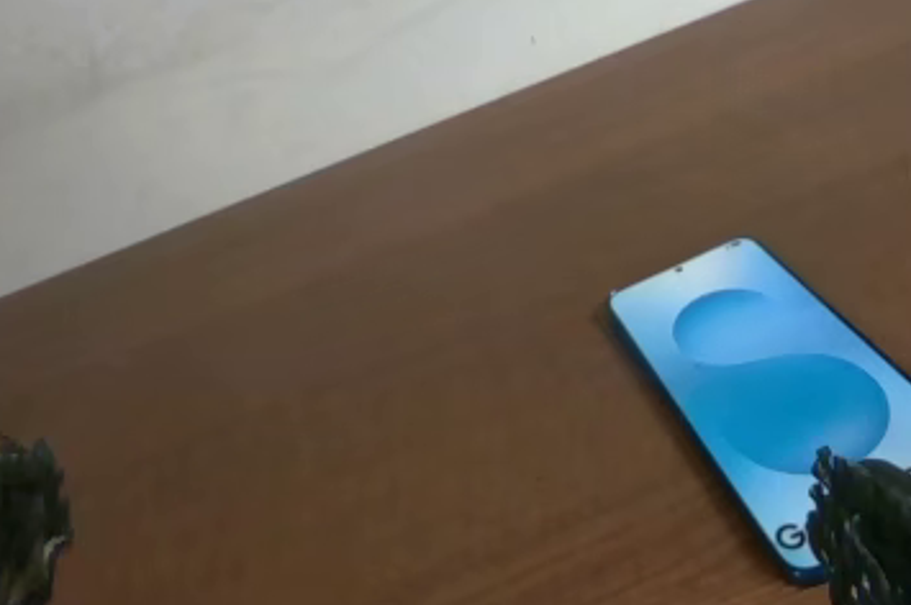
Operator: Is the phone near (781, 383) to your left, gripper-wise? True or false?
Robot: false
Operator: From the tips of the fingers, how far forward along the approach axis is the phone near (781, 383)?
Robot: I'd say 175mm.
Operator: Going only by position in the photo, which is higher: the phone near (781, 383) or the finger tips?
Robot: The phone near (781, 383) is higher in the photo.
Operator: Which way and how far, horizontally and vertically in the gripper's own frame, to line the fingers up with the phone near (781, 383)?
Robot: Shift 120mm right and 122mm down.
